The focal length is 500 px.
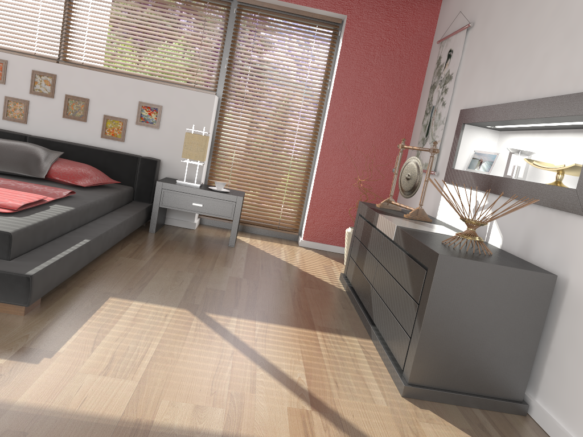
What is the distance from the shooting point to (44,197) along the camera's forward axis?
2845 mm

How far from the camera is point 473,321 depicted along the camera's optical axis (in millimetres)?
2046

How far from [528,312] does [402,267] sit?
580mm

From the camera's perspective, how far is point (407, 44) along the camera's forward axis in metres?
4.49

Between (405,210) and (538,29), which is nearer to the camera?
(538,29)

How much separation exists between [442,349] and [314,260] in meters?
2.21

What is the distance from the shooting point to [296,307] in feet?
9.61

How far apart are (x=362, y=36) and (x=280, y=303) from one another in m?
2.69

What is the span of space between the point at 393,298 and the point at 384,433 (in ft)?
2.69

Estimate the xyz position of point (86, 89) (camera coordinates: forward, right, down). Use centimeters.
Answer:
(431, -175, -111)

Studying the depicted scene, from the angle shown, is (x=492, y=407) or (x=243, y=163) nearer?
(x=492, y=407)

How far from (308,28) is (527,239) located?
301 cm

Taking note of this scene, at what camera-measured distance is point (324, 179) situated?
464 centimetres

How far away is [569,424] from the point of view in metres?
1.90

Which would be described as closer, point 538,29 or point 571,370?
point 571,370

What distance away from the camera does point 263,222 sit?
15.9ft

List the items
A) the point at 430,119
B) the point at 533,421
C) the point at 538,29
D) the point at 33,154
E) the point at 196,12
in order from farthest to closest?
the point at 196,12 > the point at 430,119 > the point at 33,154 > the point at 538,29 > the point at 533,421

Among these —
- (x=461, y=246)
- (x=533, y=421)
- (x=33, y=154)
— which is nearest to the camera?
(x=533, y=421)

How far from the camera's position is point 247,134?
4775 millimetres

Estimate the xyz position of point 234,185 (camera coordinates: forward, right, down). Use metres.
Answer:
(4.79, -0.54, -0.31)

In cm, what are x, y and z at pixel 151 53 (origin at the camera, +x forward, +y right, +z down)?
(455, -126, -149)

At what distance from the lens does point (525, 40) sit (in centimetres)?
279

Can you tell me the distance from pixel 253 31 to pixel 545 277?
3527 millimetres
